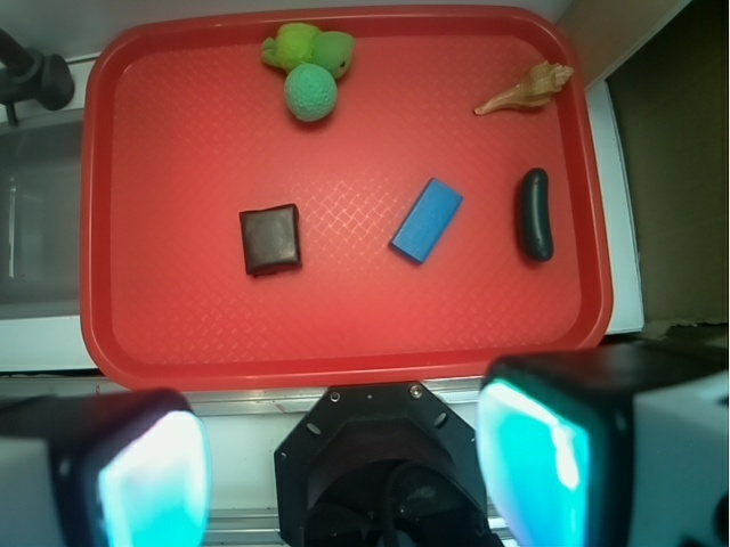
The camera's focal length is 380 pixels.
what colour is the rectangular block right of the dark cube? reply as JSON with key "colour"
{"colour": "blue"}
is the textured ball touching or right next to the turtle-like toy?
Yes, the ball sits right up against the toy.
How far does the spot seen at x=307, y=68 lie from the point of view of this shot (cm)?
About 27.4 centimetres
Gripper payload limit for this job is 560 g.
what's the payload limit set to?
560 g
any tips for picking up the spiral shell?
Grip it gently around the thicker body and keep pressure off the thin pointed tip.
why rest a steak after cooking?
Resting lets the juices settle back into the meat so less runs out when you cut it.
